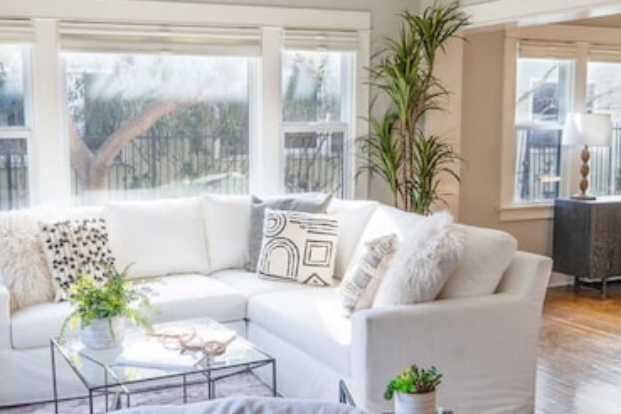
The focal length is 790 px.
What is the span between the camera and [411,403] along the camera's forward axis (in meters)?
2.10

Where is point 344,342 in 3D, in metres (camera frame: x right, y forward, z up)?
(0.14, 3.40, -0.59)

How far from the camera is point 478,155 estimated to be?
6.29m

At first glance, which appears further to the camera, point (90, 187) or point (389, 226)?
point (90, 187)

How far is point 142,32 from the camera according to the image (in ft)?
16.4

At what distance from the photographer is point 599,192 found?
7039mm

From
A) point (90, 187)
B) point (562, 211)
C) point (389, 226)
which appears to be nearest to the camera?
point (389, 226)

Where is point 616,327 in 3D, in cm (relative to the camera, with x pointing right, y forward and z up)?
(205, 540, -81)

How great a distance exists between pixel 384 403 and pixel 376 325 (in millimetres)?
341

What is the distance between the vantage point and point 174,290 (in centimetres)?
425

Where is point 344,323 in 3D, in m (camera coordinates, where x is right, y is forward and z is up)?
(0.15, 3.57, -0.53)

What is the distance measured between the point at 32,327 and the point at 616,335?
3.63 metres

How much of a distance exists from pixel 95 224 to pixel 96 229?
37 mm

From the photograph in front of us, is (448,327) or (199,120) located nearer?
(448,327)

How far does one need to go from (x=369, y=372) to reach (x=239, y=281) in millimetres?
1434

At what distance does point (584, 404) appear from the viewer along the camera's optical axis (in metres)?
3.90

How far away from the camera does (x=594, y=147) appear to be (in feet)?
22.7

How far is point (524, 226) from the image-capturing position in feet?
21.6

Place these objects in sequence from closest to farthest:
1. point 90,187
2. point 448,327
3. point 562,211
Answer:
point 448,327, point 90,187, point 562,211

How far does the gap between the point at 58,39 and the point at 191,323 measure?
220cm

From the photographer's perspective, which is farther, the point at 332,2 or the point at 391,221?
the point at 332,2

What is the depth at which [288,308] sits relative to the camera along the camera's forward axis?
3925 mm

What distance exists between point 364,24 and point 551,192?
2.29 meters
